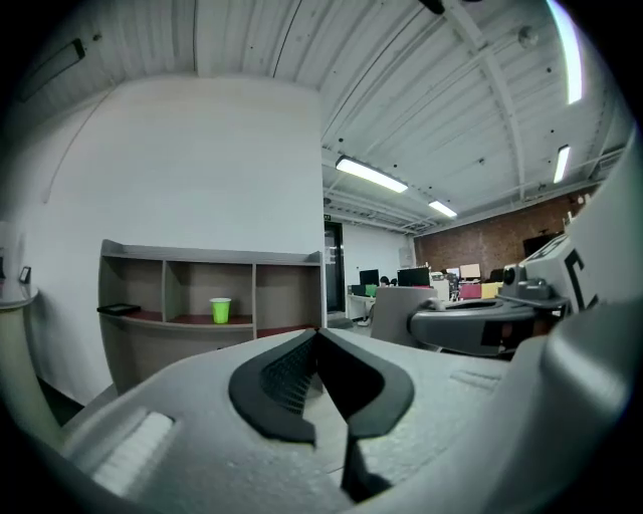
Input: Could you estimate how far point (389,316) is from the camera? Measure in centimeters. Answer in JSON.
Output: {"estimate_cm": 14.7}
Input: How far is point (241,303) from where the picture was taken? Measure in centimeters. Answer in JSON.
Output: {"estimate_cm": 56.5}
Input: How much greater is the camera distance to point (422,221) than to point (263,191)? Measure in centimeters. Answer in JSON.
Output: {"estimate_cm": 334.8}
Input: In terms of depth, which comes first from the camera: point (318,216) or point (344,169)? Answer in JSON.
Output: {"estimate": "point (318,216)"}
